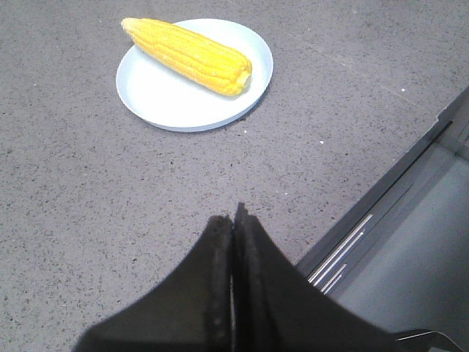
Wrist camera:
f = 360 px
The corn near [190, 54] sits 39.2 cm from the camera.
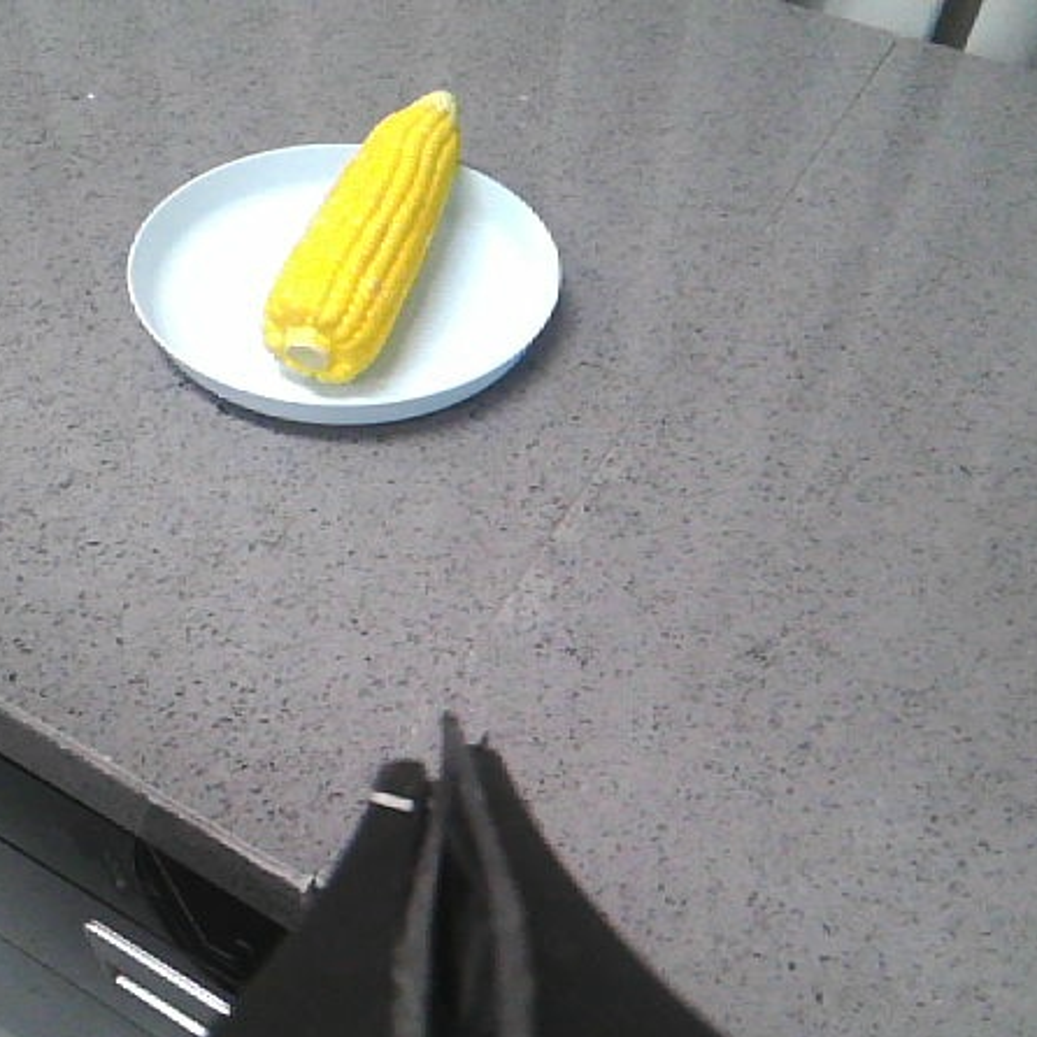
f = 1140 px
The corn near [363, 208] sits 46.5 cm from the camera.
